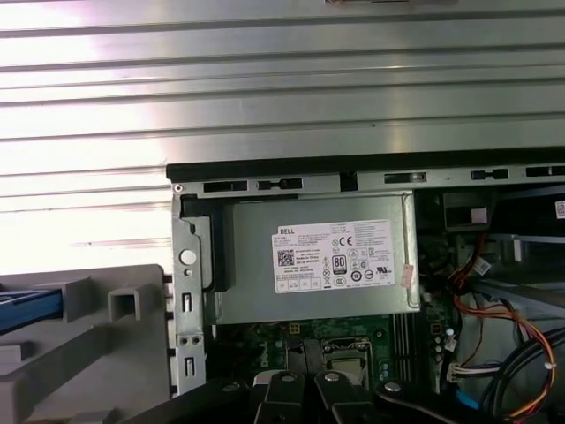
Question: Is the surface at x=387, y=186 nearer to the point the photo was taken from than the surface at x=83, y=280? True or false?
Answer: True.

Question: Under 10 cm from the camera, the surface at x=253, y=246? True or false?
Answer: False.

Question: Estimate the camera's range to the surface at x=17, y=346. Give it in centimetres. Digits only.
Answer: 35.5

Question: depth of the surface at x=111, y=213
Give it in centimetres. Digits only.
Answer: 37.9

Question: The surface at x=291, y=105 — depth in centimetres? Digits only.
Answer: 38.7

